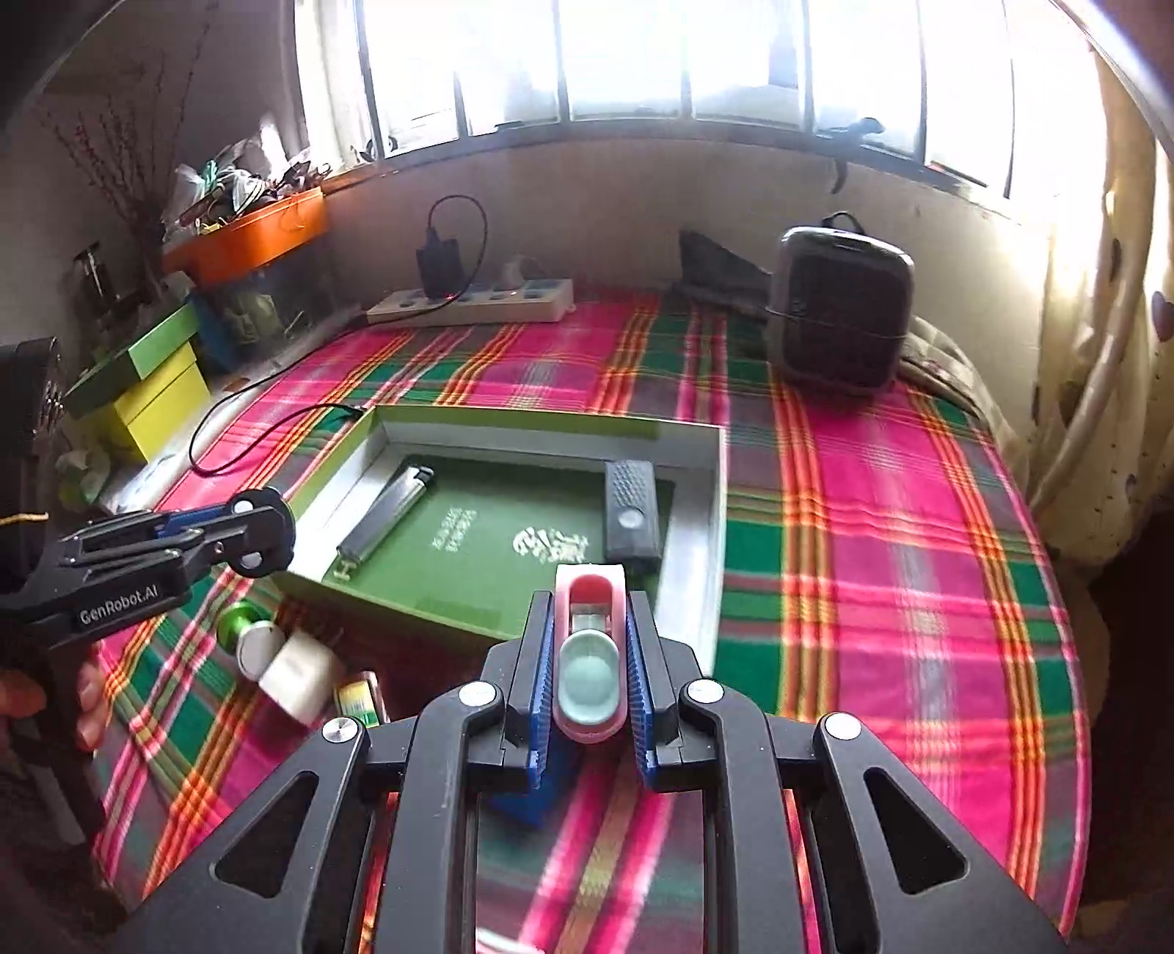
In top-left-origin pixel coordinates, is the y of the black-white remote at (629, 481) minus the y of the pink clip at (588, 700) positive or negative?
Negative.
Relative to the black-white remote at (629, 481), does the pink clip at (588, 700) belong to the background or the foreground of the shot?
The foreground.
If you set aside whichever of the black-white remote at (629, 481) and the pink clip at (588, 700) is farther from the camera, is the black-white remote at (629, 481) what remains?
No.
